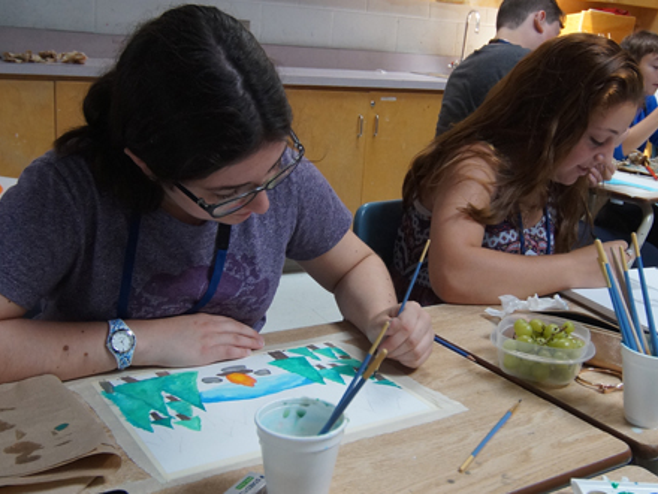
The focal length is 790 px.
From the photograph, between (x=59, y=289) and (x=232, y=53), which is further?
(x=59, y=289)

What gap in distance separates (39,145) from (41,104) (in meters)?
0.17

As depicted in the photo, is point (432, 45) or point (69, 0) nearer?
point (69, 0)

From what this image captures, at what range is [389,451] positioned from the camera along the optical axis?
80 centimetres

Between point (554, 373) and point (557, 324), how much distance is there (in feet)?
0.44

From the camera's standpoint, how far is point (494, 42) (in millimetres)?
2946

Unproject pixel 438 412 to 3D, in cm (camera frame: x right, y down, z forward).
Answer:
(13, 19, 89)

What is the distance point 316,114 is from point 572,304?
8.00 feet

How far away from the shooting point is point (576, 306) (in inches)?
51.8

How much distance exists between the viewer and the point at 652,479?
0.77 m

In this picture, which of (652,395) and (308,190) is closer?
(652,395)

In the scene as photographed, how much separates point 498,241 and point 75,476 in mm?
1002

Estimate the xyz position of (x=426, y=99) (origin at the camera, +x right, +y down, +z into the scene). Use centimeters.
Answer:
(49, -74, 394)

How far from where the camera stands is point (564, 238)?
5.44ft

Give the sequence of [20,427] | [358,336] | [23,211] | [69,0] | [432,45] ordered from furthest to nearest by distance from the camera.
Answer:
[432,45] → [69,0] → [358,336] → [23,211] → [20,427]

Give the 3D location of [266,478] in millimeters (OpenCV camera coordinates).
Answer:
(-50, 188, 647)

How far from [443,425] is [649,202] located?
1.91 m

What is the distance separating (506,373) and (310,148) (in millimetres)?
2703

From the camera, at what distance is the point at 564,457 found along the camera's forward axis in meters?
0.80

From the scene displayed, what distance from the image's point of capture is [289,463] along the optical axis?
2.04 ft

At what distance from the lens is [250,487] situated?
0.69 metres

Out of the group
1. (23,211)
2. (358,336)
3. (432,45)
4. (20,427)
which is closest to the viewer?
(20,427)

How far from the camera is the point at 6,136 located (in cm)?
310
